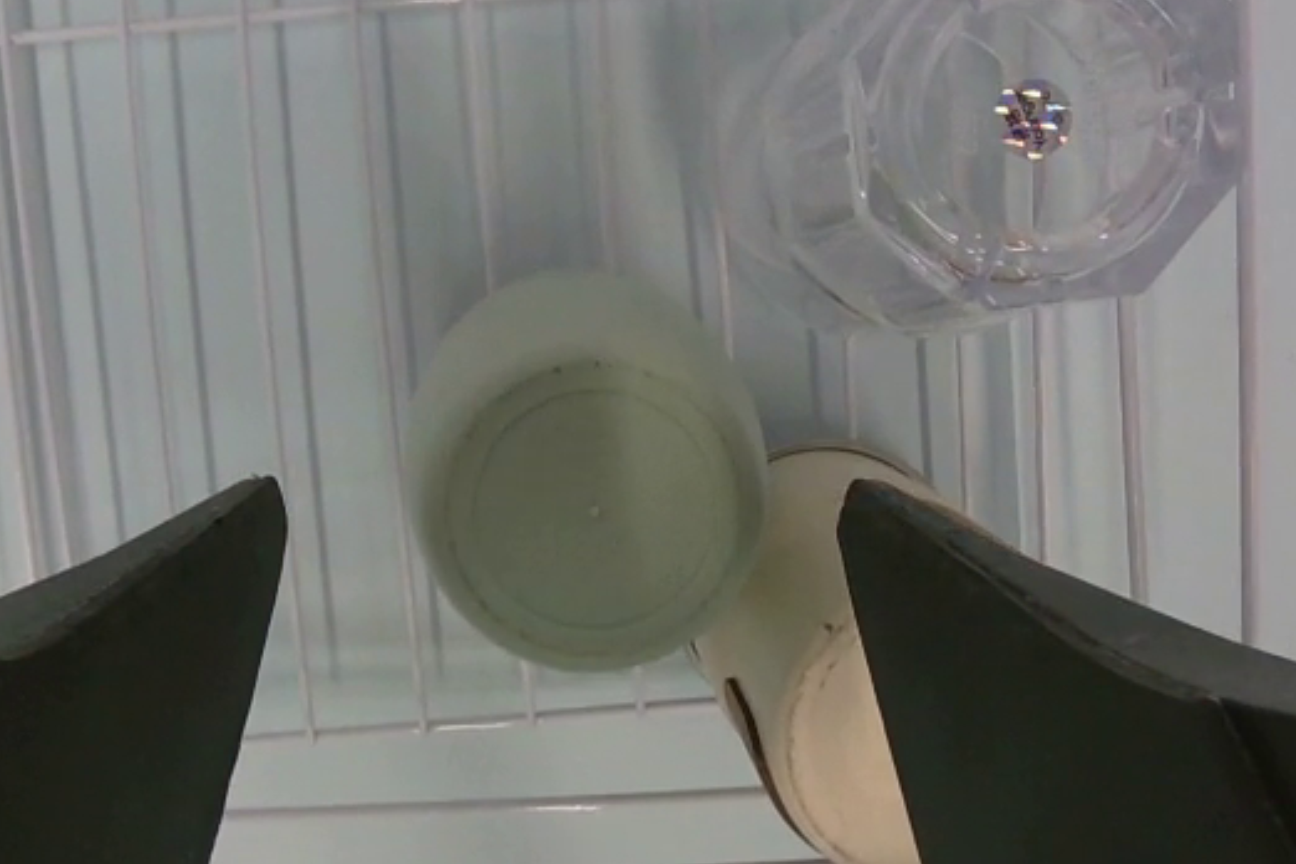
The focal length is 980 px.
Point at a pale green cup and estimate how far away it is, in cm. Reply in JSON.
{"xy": [587, 450], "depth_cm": 14.6}
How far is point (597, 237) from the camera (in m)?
0.268
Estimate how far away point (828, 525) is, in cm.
19.9
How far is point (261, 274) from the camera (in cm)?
27.1
